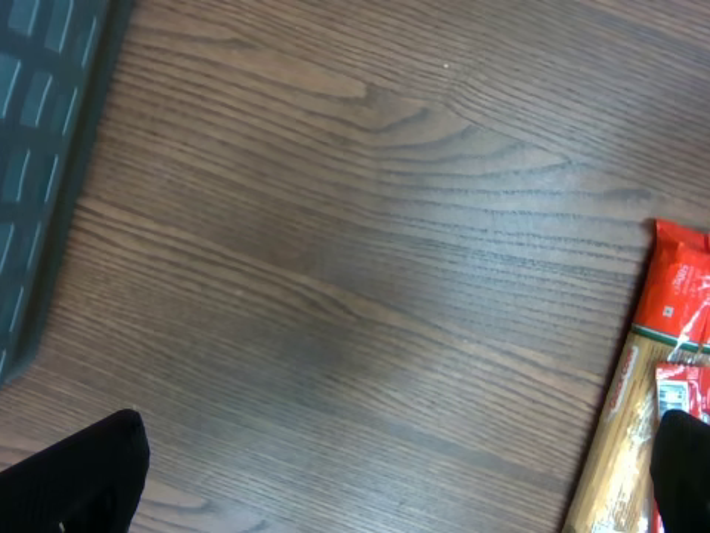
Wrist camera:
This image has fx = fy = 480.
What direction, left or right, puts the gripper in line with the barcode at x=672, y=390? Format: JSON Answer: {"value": "right"}
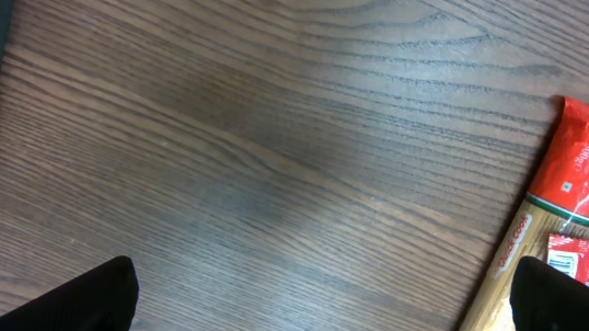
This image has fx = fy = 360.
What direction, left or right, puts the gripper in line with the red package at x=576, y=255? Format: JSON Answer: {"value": "right"}
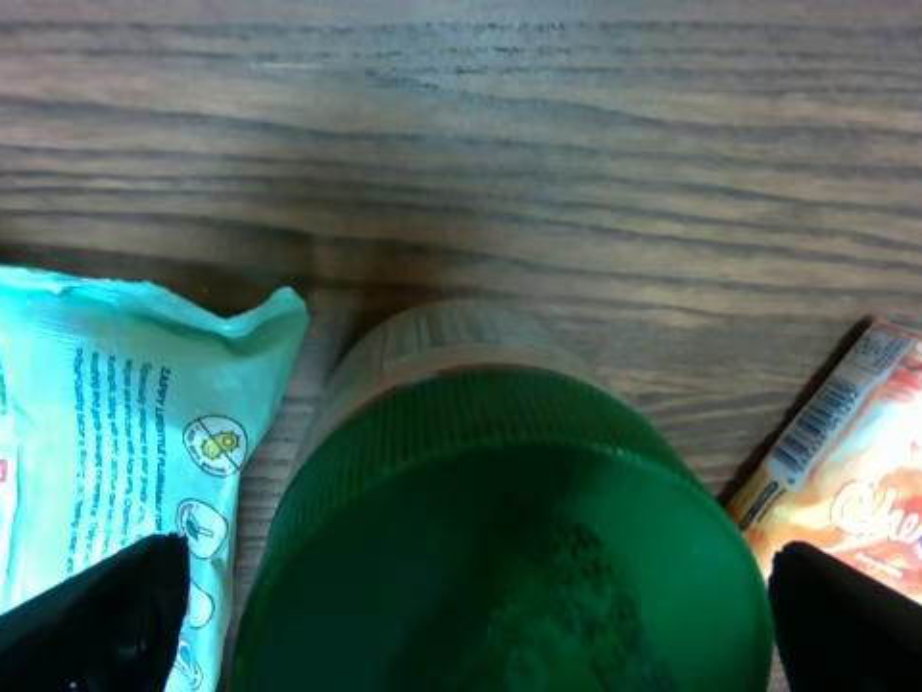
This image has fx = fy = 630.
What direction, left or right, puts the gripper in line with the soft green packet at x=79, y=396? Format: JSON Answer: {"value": "left"}
